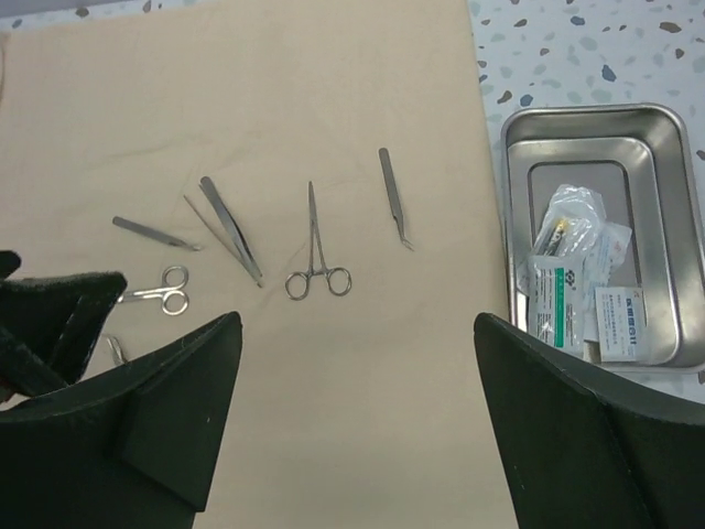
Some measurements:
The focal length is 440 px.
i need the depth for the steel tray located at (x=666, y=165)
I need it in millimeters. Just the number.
398
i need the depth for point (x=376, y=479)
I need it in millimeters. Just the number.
379
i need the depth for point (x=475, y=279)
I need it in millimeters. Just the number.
410
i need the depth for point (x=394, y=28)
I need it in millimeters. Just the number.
494
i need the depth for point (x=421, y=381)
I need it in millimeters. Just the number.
394
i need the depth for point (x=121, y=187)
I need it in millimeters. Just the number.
488
